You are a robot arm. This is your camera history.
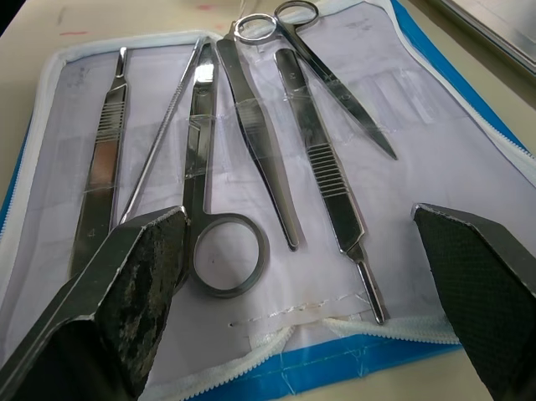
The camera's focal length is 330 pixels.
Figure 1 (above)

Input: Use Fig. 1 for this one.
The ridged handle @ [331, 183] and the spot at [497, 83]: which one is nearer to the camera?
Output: the ridged handle @ [331, 183]
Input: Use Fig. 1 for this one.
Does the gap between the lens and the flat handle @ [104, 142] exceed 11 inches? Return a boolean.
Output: false
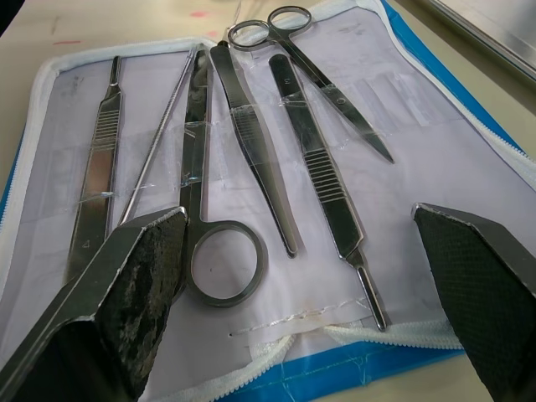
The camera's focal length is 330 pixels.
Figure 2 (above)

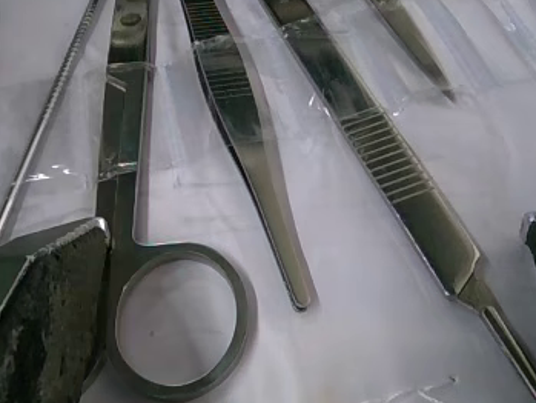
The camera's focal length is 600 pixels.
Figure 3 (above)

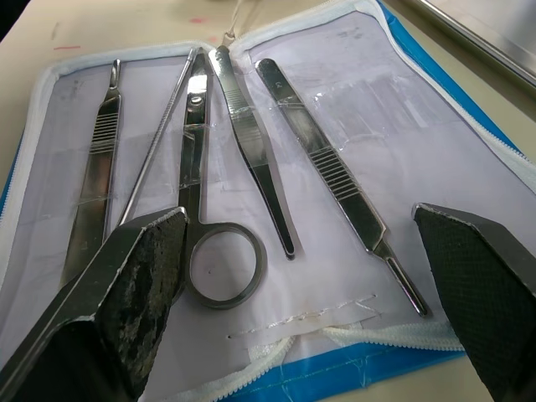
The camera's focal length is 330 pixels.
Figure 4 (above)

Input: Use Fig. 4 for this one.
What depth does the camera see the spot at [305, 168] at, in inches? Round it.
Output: ~5 inches
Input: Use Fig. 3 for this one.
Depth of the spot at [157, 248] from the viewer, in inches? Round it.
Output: ~4 inches
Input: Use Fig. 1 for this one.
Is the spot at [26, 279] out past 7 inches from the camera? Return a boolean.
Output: false
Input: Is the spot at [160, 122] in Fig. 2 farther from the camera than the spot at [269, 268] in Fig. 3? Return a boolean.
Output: true
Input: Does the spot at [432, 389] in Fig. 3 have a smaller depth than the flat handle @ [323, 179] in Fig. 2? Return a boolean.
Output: true
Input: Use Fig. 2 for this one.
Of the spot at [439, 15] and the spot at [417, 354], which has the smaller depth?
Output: the spot at [417, 354]
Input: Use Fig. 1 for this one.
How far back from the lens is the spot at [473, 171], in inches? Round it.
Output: ~4 inches
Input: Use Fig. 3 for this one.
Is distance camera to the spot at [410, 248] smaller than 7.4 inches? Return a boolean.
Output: true
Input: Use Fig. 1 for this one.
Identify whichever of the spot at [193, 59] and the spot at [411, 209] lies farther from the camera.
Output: the spot at [193, 59]
